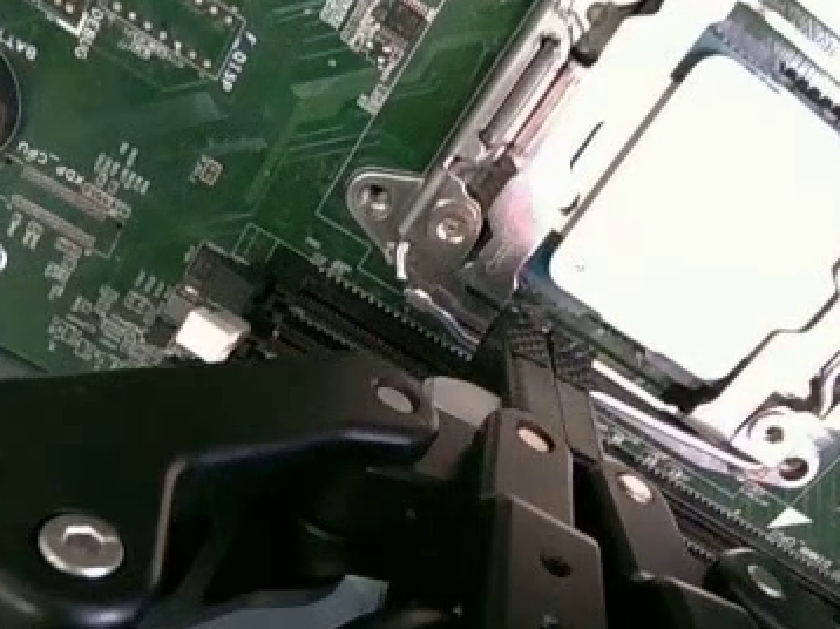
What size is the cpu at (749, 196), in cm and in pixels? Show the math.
Actual span ≈ 4.3 cm
Edges: (639, 342), (811, 116)
Apparent span = √((811 − 639)² + (342 − 116)²) = 284 px
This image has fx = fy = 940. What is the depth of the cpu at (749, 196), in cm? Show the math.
Distance from the camera = focal length × actual span ÷ apparent span = 940 × 4.3 ÷ 284 = 14.2 cm
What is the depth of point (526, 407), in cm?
13.1
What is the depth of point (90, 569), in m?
0.071
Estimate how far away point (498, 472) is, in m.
0.106
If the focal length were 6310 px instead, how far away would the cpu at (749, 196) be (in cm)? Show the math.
Distance from the camera = focal length × actual span ÷ apparent span = 6310 × 4.3 ÷ 284 = 95.5 cm
